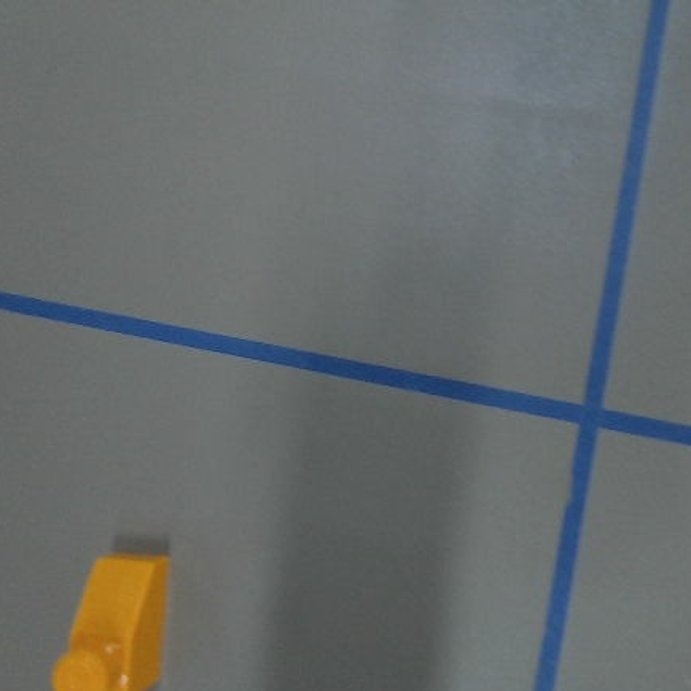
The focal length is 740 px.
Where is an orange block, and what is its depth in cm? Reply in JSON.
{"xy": [110, 663], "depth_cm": 34.2}
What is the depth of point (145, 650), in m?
0.369
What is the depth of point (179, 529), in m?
0.393
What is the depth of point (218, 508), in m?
0.392
